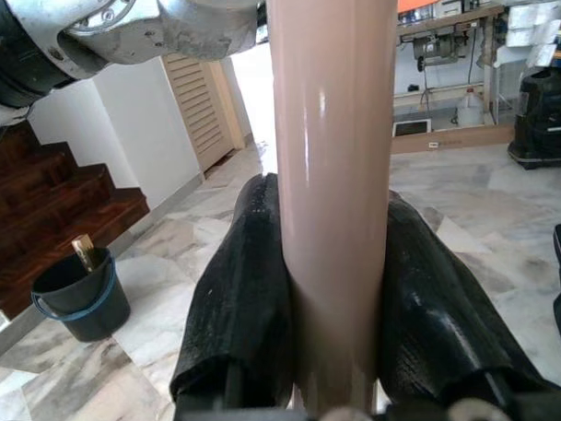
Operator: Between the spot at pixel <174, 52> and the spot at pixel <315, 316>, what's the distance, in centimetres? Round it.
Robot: 19
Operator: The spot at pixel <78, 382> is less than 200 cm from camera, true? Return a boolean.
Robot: true
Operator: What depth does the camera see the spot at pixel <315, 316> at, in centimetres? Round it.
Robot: 6
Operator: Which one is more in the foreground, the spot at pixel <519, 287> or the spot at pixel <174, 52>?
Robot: spot at pixel <174, 52>
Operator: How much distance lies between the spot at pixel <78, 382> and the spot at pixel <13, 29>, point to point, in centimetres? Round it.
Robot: 132
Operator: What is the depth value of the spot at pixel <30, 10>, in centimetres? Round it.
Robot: 18
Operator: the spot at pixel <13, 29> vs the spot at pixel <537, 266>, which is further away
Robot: spot at pixel <537, 266>
